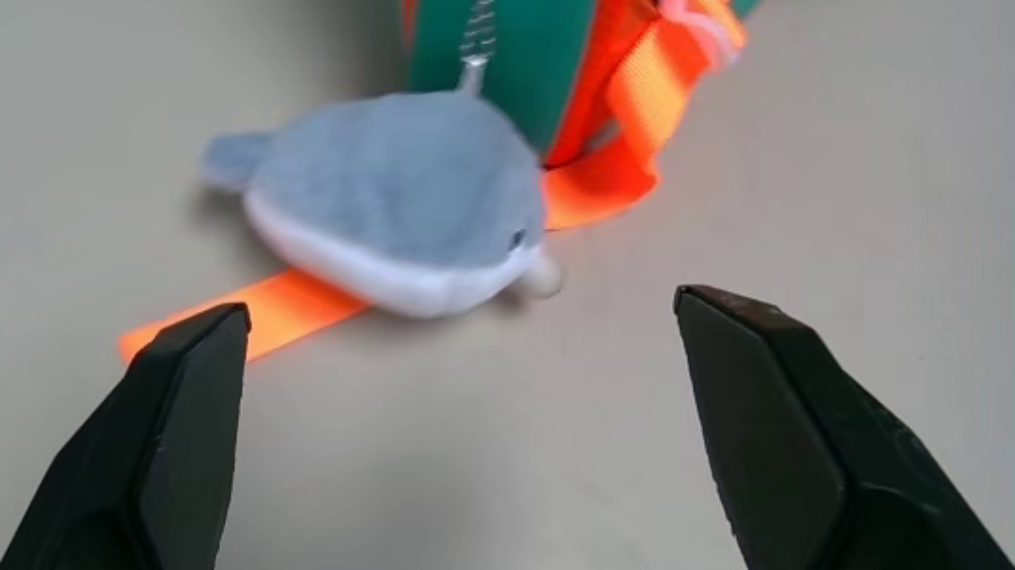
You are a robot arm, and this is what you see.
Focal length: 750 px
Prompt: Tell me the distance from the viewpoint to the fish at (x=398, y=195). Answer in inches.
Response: about 8.2 in

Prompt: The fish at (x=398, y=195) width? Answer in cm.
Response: about 8.0 cm

